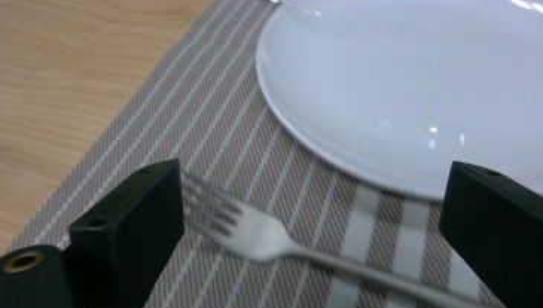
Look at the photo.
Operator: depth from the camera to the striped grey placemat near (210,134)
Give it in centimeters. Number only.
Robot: 18.9
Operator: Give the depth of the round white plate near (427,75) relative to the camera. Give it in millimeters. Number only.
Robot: 197
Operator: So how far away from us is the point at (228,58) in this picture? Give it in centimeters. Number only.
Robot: 22.7
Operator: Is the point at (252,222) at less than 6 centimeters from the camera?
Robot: No
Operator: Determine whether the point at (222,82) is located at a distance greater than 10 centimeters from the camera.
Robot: Yes
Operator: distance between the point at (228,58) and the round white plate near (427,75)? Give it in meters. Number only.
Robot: 0.131
